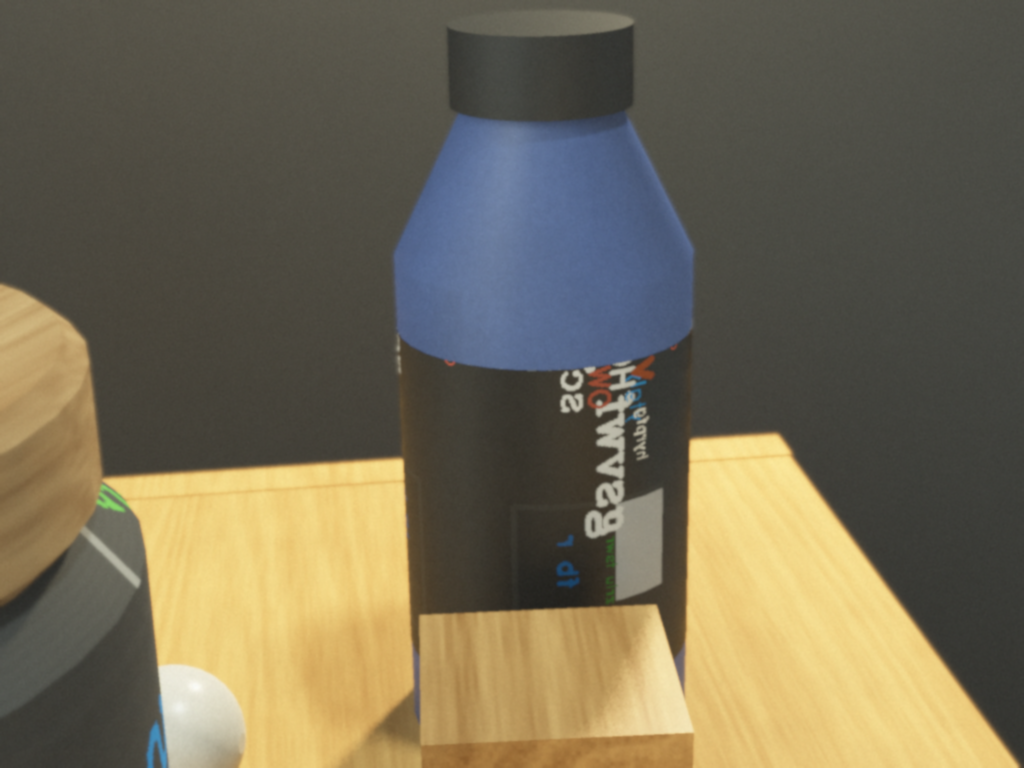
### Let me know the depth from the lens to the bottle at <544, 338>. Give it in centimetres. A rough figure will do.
around 26 centimetres

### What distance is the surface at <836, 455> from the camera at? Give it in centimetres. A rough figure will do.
around 78 centimetres

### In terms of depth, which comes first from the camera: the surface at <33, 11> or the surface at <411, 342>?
the surface at <411, 342>

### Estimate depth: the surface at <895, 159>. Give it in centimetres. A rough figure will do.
around 74 centimetres

